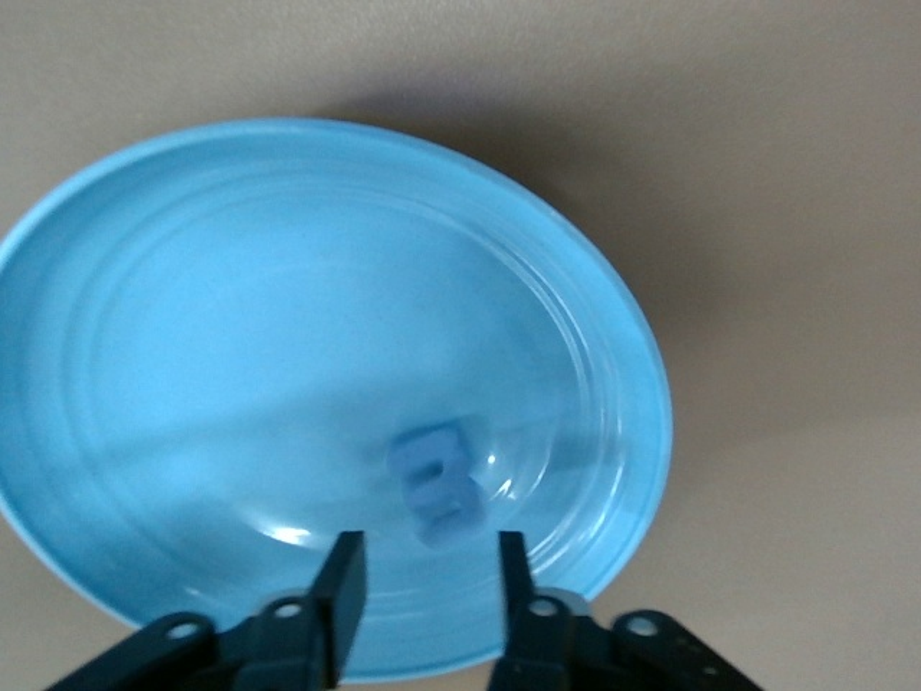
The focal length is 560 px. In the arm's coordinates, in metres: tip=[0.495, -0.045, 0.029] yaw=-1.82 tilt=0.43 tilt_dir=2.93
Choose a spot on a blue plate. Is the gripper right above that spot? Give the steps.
Blue plate: at (285, 334)
Where the gripper would land: (432, 493)
Error right in the image ≈ -0.040 m
Error up in the image ≈ 0.060 m
Image right, in the arm's axes = (cos(yaw), sin(yaw)) = (cos(-1.82), sin(-1.82)) = (-0.247, -0.969)
Image up, in the arm's axes = (-sin(yaw), cos(yaw)) = (0.969, -0.247)
Move = error right × image right + error up × image up = -0.040 × (-0.247, -0.969) + 0.060 × (0.969, -0.247) = (0.068, 0.024) m
Target = tip + move = (0.495, -0.045) + (0.068, 0.024) = (0.563, -0.021) m
Length of the move = √(0.068² + 0.024²) = 0.072 m
Lined up (within 0.02 m)? 0.072 ≥ 0.02, so no
